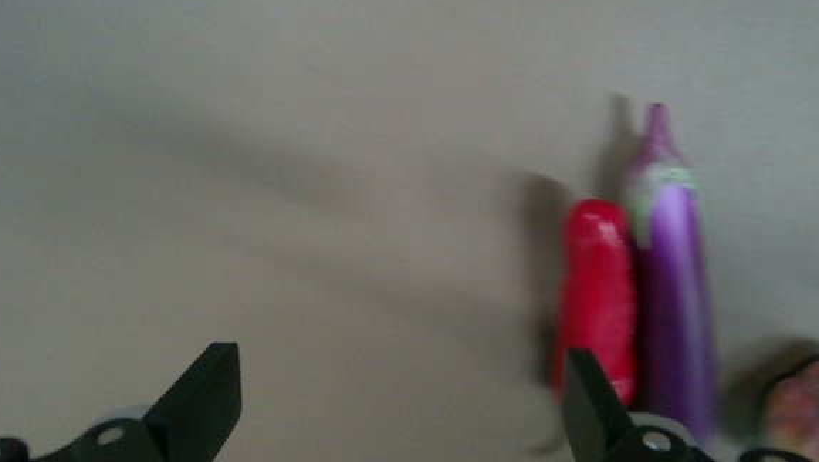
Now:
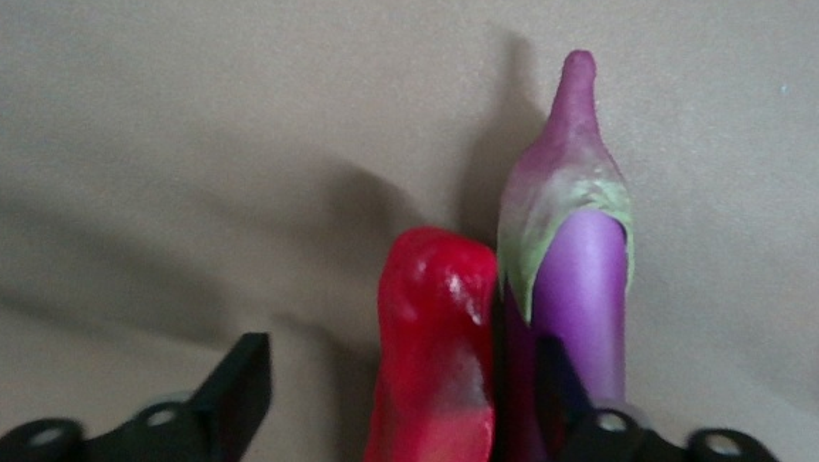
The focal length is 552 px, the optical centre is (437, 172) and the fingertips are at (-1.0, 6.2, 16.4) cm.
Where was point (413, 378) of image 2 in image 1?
[586, 274]
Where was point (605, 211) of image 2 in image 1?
[680, 184]
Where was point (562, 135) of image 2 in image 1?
[652, 147]
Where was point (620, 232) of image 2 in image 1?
[691, 194]
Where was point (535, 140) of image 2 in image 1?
[637, 150]
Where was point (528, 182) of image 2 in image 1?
[635, 173]
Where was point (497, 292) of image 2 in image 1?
[625, 231]
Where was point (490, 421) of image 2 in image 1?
[635, 301]
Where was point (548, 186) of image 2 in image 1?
[647, 174]
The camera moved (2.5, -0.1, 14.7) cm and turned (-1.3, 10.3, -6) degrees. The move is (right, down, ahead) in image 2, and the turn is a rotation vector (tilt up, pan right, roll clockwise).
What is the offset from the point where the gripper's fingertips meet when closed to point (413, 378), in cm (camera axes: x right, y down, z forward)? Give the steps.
Match in image 1: (586, 274)
Lens distortion: small
Without the rotation = (586, 274) rotated by (1.3, -10.3, 6) degrees = (473, 268)
Disparity in y = 268 - 378 = -110 px
Pixels from centre = 268 - 172 = 96 px
Depth = (focal length * move down - pixels from centre * move ahead) / disparity = (552 * (-0.1) - 96 * 14.7) / (-110) = (-55.2 - 1411.2) / (-110) = -1466.4 / (-110) = 13.3 cm
Right of the camera = (x - centre x) * depth / focal length = (413 - 437) * 13.3 / 552 = -0.6 cm
Down from the camera = (y - centre y) * depth / focal length = (378 - 172) * 13.3 / 552 = 5.0 cm
Offset = (right, down, depth) - fingertips = (-0.6, 5.0, 13.3) - (-1.0, 6.2, 16.4) = (0.4, -1.2, -3.1) cm
Is that point where the fingertips would close? maybe
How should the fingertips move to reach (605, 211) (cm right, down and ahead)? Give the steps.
Match in image 1: (680, 184)
Lens distortion: small
Without the rotation = (680, 184) rotated by (1.3, -10.3, 6) degrees = (567, 190)
Disparity in x = 567 - 605 = -38 px
Pixels from centre = 567 - 437 = 130 px
Depth = (focal length * move right - pixels from centre * move ahead) / disparity = (552 * 2.5 - 130 * 14.7) / (-38) = (1380 - 1911) / (-38) = -531 / (-38) = 14.0 cm
Right of the camera = (x - centre x) * depth / focal length = (605 - 437) * 14.0 / 552 = 4.3 cm
Down from the camera = (y - centre y) * depth / focal length = (211 - 172) * 14.0 / 552 = 1.0 cm
Offset = (right, down, depth) - fingertips = (4.3, 1.0, 14.0) - (-1.0, 6.2, 16.4) = (5.3, -5.2, -2.4) cm
Is that point where the fingertips would close? no
